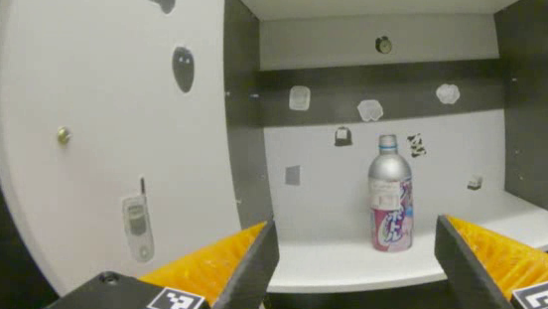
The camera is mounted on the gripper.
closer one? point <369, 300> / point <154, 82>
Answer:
point <154, 82>
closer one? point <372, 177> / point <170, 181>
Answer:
point <170, 181>
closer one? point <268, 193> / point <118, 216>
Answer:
point <118, 216>
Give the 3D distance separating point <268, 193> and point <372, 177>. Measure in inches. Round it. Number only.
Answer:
10
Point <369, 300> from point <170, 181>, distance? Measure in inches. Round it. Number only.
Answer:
20
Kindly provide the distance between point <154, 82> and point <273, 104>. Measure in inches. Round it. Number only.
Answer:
15
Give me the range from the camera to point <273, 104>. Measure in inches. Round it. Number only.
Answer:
23
